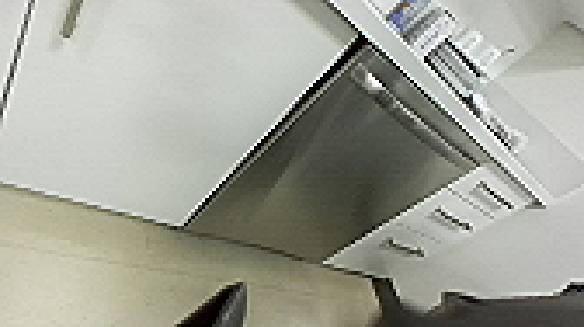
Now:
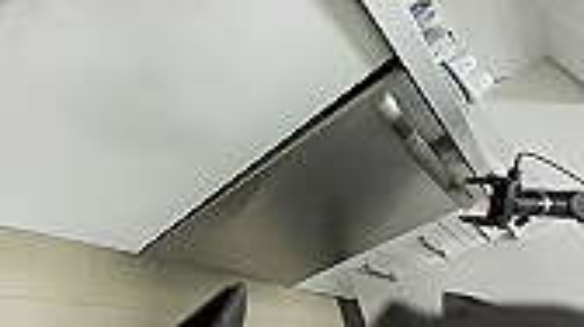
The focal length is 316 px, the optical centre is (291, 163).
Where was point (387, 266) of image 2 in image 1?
[414, 241]
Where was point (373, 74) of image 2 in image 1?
[347, 52]
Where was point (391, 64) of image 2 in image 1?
[359, 41]
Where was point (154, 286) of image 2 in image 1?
[198, 258]
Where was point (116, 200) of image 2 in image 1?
[161, 180]
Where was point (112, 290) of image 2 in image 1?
[165, 259]
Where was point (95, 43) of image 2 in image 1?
[135, 53]
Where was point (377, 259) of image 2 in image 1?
[399, 232]
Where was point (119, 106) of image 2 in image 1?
[156, 99]
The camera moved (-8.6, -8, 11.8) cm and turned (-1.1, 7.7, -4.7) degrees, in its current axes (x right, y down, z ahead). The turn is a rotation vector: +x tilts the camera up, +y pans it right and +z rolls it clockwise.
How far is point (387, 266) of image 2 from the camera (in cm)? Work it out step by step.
Same point in image 1: (414, 241)
Lens distortion: small
Corrected for the turn = (414, 241) rotated by (1.1, -7.7, 4.7) degrees = (361, 239)
Shift in y = 239 - 266 = -27 px
Pixels from centre = 239 - 163 = 76 px
Depth = (focal length · move down - pixels from centre · move ahead) / shift = (316 · (-8) - 76 · 11.8) / (-27) = (-2528 - 896.8) / (-27) = -3424.8 / (-27) = 126.8 cm
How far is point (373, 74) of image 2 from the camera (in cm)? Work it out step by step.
Same point in image 1: (347, 52)
Lens distortion: small
Corrected for the turn = (347, 52) rotated by (1.1, -7.7, 4.7) degrees = (313, 50)
Shift in x = 313 - 373 = -60 px
Pixels from centre = 313 - 291 = 22 px
Depth = (focal length · move right - pixels from centre · move ahead) / shift = (316 · (-8.6) - 22 · 11.8) / (-60) = (-2717.6 - 259.6) / (-60) = -2977.2 / (-60) = 49.6 cm
